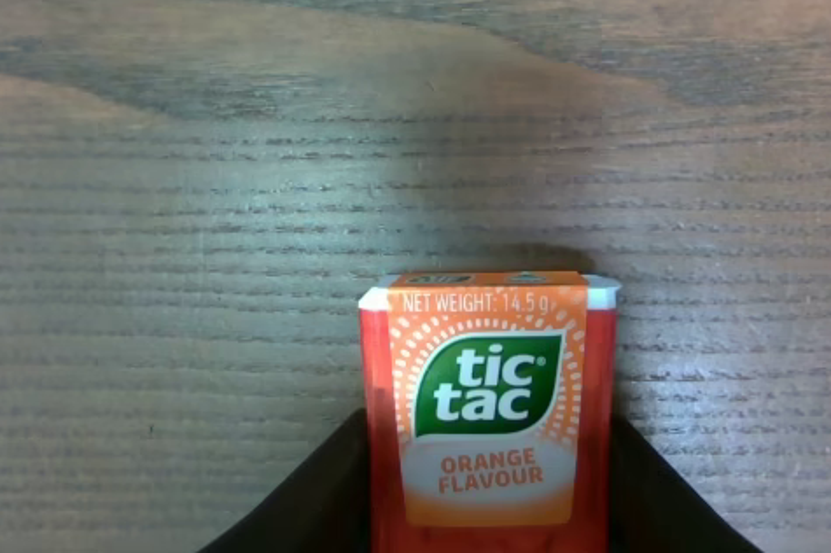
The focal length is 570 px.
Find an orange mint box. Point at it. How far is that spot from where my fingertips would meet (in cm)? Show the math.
Where the fingertips would meet: pixel (479, 449), depth ≈ 9.6 cm
Orange mint box: pixel (487, 343), depth ≈ 7.9 cm
Ahead = object depth − fingertip depth = 7.9 − 9.6 = -1.7 cm
Right of the fingertips ≈ 0.1 cm
Down from the fingertips ≈ -2.1 cm
Straight-line distance = √(ahead² + right² + down²) = √((-1.7)² + 0.1² + (-2.1)²) = 2.7 cm
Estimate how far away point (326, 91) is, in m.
0.093
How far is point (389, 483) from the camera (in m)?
0.080
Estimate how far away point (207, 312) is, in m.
0.095
